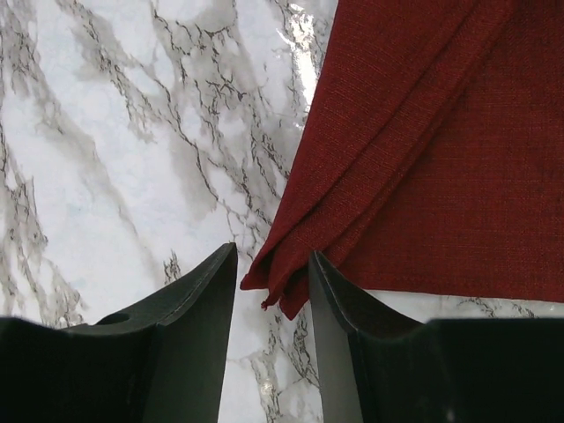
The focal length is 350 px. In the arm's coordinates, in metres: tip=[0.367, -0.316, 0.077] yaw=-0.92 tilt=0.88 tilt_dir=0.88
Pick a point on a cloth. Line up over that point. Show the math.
Cloth: at (426, 185)
Going straight down, the gripper lands at: (285, 251)
Error right in the image: about 0.069 m
Error up in the image: about 0.033 m
Image right, in the arm's axes = (cos(yaw), sin(yaw)) = (cos(-0.92), sin(-0.92)) = (0.606, -0.796)
Image up, in the arm's axes = (-sin(yaw), cos(yaw)) = (0.796, 0.606)
Move = error right * image right + error up * image up = 0.069 * (0.606, -0.796) + 0.033 * (0.796, 0.606) = (0.068, -0.035) m
Target = tip + move = (0.367, -0.316) + (0.068, -0.035) = (0.435, -0.351) m
Length of the move = sqrt(0.068^2 + (-0.035)^2) = 0.076 m
Lined up before the move (within 0.02 m)? 0.076 >= 0.02, so no
